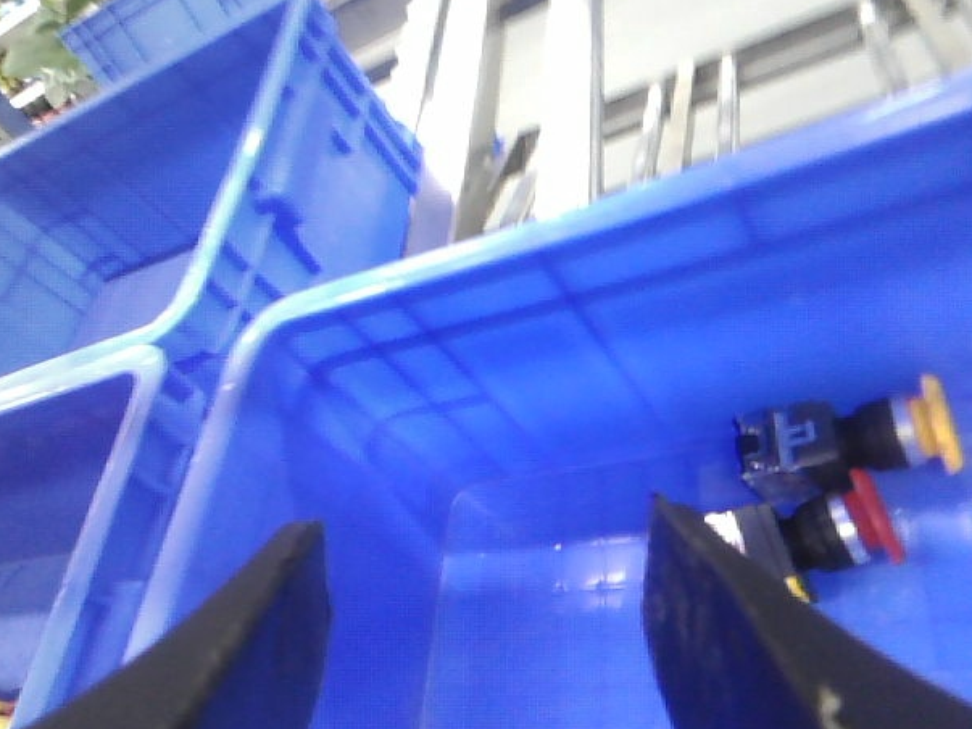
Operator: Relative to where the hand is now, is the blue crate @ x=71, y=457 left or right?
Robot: left
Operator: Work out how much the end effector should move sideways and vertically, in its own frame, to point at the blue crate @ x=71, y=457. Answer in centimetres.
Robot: left: 24 cm and down: 15 cm
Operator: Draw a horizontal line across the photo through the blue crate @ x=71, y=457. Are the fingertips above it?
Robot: no
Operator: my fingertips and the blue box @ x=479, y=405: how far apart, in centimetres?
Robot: 26 cm
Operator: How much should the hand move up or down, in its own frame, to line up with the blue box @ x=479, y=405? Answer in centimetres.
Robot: down: 8 cm
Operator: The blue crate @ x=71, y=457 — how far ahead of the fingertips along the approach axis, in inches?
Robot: 12 in
